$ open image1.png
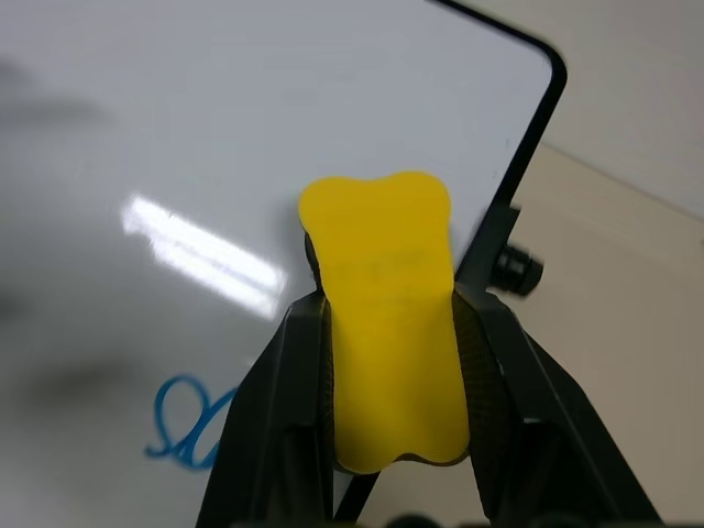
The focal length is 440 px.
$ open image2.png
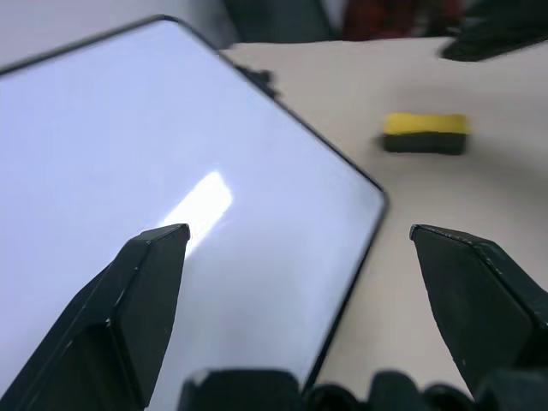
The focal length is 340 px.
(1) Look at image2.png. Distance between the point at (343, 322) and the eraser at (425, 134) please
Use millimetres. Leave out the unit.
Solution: 206
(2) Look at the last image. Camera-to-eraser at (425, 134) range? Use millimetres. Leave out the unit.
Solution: 312
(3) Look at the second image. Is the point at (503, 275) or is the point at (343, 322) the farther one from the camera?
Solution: point at (343, 322)
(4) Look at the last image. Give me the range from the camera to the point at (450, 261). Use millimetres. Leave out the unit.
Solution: 83
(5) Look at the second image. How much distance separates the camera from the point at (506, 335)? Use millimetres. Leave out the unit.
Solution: 64
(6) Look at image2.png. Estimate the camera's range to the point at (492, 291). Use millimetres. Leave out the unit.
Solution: 67
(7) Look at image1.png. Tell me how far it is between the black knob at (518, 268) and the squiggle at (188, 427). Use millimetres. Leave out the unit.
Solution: 96
